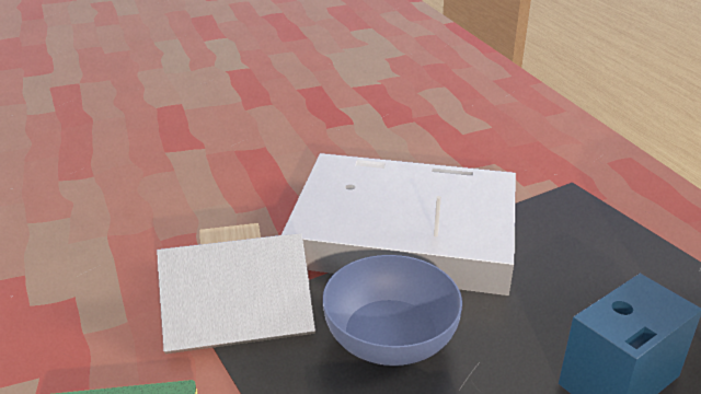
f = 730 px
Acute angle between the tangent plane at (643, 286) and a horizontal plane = 0°
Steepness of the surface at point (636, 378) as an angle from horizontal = 89°
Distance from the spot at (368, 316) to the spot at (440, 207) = 5.9 in
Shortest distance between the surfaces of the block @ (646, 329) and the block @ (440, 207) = 3.7 in
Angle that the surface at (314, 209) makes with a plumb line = 90°
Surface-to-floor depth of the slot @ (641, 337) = 0.4 in
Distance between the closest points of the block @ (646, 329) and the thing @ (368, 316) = 3.3 in
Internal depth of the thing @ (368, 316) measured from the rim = 1.4 in
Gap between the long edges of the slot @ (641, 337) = 0.4 in
